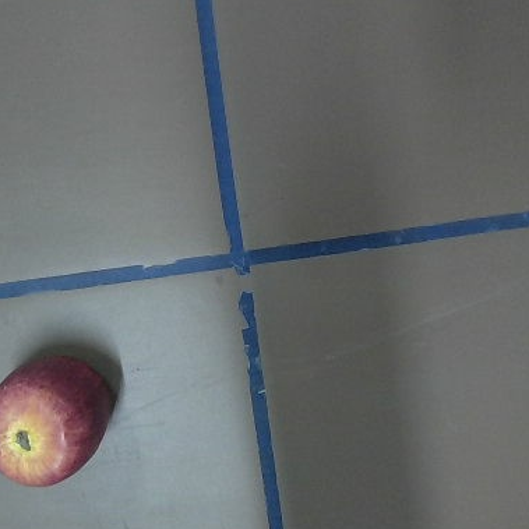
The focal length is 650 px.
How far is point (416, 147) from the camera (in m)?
0.41
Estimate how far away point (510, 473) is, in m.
0.45
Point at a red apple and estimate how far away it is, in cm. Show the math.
Position in the image: (45, 416)
Opposite edges: (5, 379), (87, 461)
Apparent size = sqrt((87 - 5)^2 + (461 - 379)^2) = 116 px
Physical size ≈ 6.9 cm
Depth = focal length * physical size / apparent size = 650 * 6.9 / 116 = 38.7 cm
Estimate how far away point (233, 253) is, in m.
0.42
